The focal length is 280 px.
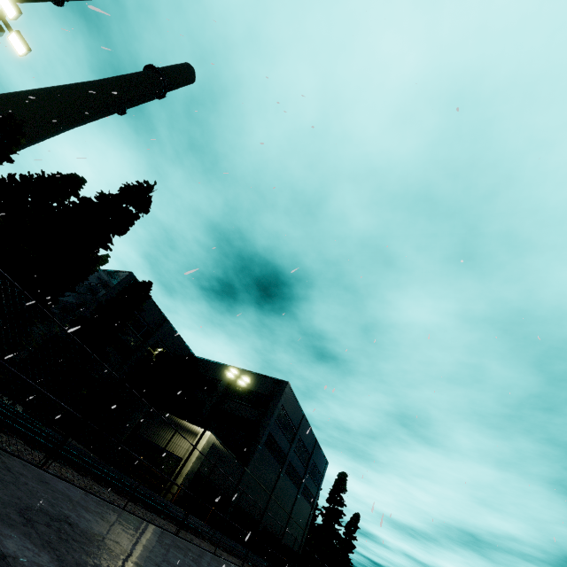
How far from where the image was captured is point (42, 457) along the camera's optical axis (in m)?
6.30

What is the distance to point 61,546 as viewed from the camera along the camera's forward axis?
2.69 m

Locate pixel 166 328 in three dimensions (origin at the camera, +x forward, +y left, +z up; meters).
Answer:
(37.66, 15.59, -5.94)

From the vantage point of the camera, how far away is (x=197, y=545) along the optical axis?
9.43 m

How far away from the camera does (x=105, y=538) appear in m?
3.78

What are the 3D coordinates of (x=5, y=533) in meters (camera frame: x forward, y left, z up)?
(2.26, 2.22, -2.00)

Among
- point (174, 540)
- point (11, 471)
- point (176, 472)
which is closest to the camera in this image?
point (11, 471)

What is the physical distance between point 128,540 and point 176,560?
1402mm

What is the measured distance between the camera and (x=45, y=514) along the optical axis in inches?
127

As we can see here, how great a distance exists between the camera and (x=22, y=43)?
1135 centimetres

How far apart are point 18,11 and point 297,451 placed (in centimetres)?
4466

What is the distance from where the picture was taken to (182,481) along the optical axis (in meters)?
21.0

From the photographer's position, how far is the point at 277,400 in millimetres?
32688

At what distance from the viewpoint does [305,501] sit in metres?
41.6

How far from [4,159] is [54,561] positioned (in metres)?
35.7

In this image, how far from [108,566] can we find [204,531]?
14.8 meters

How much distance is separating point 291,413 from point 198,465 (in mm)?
15718

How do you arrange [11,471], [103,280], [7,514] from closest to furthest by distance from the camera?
[7,514]
[11,471]
[103,280]

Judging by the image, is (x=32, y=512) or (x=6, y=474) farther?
(x=6, y=474)

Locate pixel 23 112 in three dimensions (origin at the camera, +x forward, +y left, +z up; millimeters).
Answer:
(76938, 70566, 46523)

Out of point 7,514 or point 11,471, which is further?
point 11,471

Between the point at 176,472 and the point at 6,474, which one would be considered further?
the point at 176,472

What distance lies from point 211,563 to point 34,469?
204 inches
